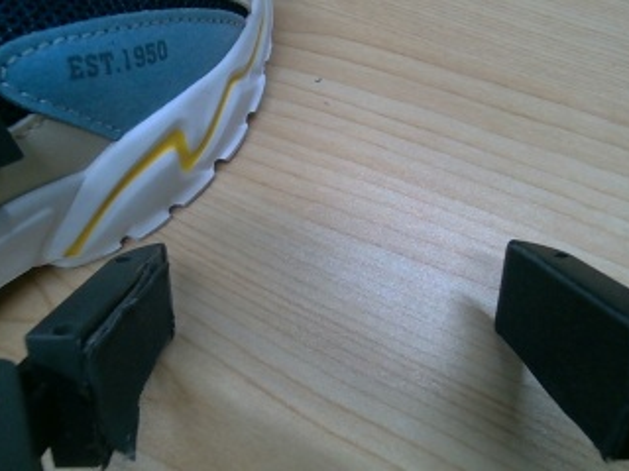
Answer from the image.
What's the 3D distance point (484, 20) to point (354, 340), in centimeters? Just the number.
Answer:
13.2
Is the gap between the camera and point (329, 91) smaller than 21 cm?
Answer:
Yes.
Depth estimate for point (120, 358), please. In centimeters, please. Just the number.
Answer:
6.5
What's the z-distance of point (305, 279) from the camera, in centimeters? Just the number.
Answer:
11.2
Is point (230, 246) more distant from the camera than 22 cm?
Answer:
No.
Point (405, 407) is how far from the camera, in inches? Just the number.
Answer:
3.9
